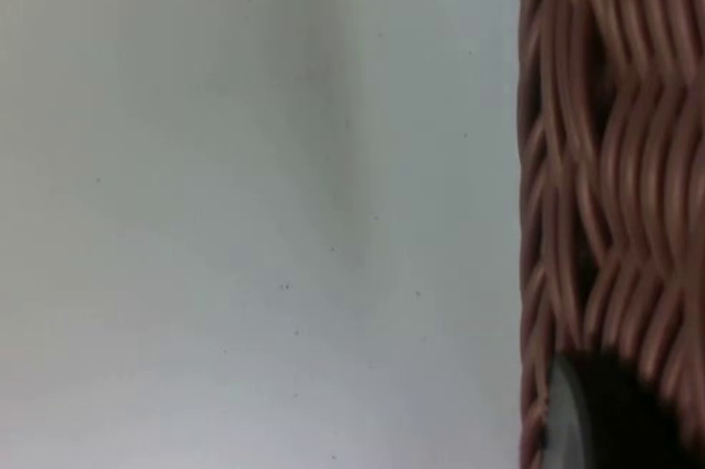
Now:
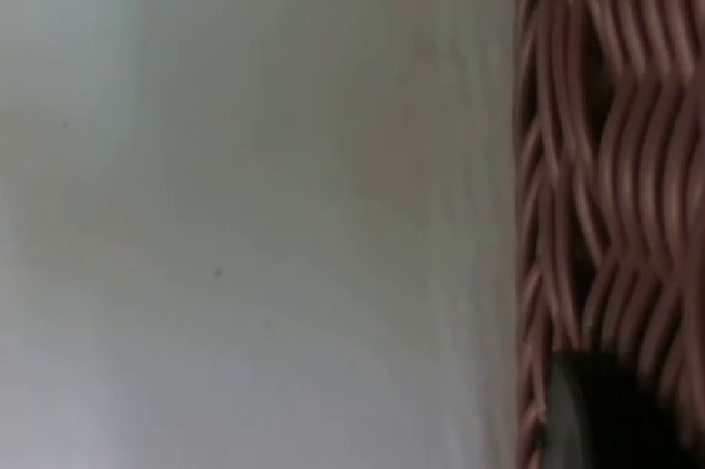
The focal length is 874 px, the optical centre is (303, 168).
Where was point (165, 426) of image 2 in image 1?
[64, 261]
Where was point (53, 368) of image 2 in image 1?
[10, 225]
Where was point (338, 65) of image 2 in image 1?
[158, 89]
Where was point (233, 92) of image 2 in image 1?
[103, 99]
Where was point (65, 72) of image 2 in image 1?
[20, 85]
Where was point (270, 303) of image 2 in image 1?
[121, 205]
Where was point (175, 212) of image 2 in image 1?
[72, 155]
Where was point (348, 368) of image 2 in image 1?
[162, 242]
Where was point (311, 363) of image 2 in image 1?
[141, 238]
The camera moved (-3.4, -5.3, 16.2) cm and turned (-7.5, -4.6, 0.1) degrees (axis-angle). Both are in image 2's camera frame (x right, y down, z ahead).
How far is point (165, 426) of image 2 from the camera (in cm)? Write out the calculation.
In image 1: (64, 261)
Lens distortion: small
Corrected for the turn = (64, 261) rotated by (7.5, 4.6, -0.1) degrees = (139, 146)
Parallax in y = 146 − 426 = -280 px
Pixels from centre = 146 − 168 = -22 px
Depth = (focal length × move down − pixels from centre × move ahead) ÷ parallax = (874 × (-5.3) − (-22) × 16.2) ÷ (-280) = (-4632.2 − (-356.4)) ÷ (-280) = -4275.8 ÷ (-280) = 15.3 cm
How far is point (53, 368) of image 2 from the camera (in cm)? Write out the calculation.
In image 1: (10, 225)
Lens distortion: small
Corrected for the turn = (10, 225) rotated by (7.5, 4.6, -0.1) degrees = (86, 111)
Parallax in y = 111 − 368 = -257 px
Pixels from centre = 111 − 168 = -57 px
Depth = (focal length × move down − pixels from centre × move ahead) ÷ parallax = (874 × (-5.3) − (-57) × 16.2) ÷ (-257) = (-4632.2 − (-923.4)) ÷ (-257) = -3708.8 ÷ (-257) = 14.4 cm
